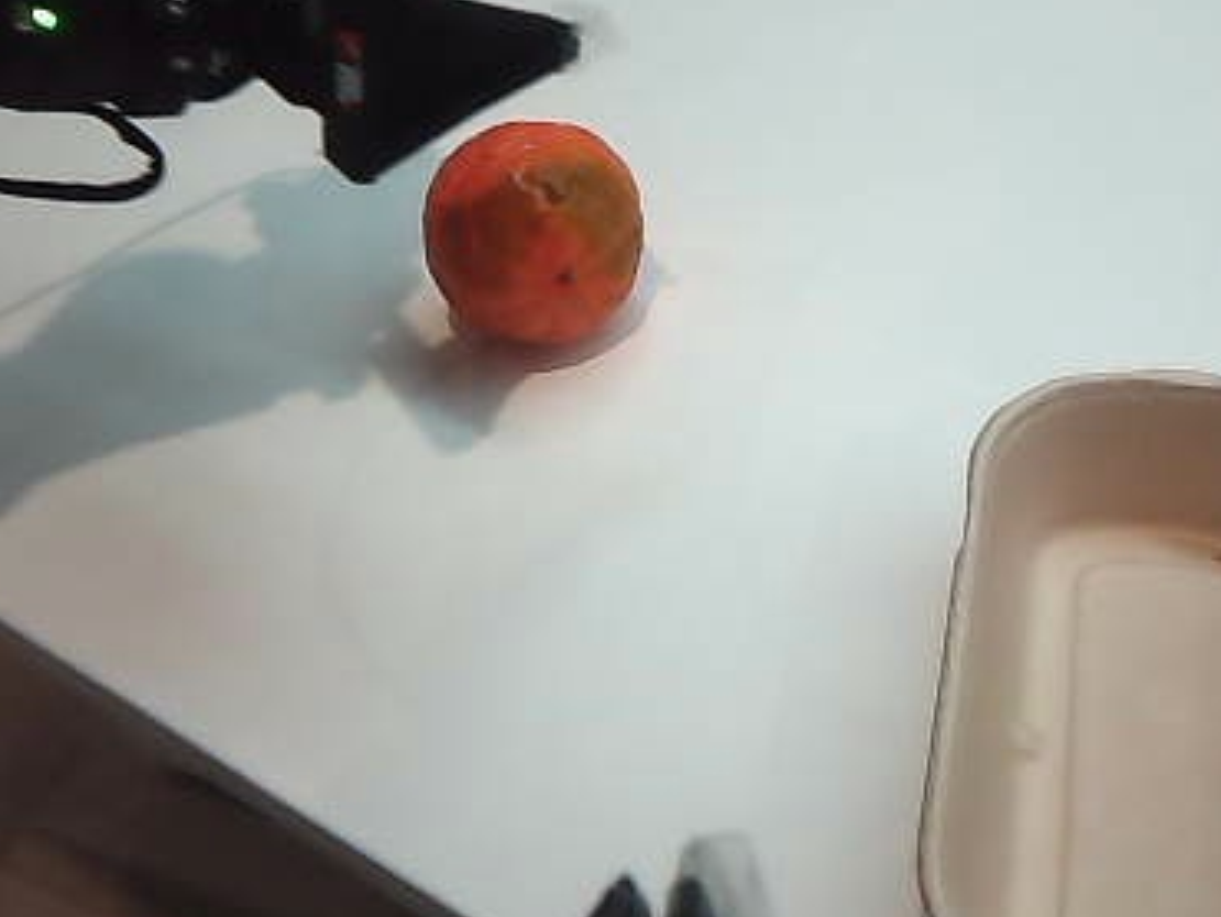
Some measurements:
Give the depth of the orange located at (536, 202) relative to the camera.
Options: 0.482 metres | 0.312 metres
0.482 metres
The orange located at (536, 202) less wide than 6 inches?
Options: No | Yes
Yes
